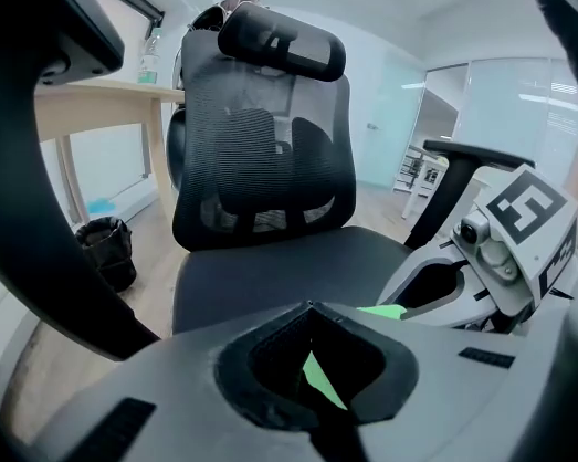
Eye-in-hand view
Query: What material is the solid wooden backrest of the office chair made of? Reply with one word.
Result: Mesh
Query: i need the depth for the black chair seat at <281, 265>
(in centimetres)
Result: Looks like 29.2 cm.
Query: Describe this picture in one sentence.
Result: A close, wide-angle view over a gripper shows a dark office chair in a bright room, with a light wooden table on the left and a white device bearing a black-and-white square marker on the right.
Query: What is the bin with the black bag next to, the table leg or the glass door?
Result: The bin with the black bag is next to the table leg.
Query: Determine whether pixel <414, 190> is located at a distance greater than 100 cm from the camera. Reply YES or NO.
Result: YES.
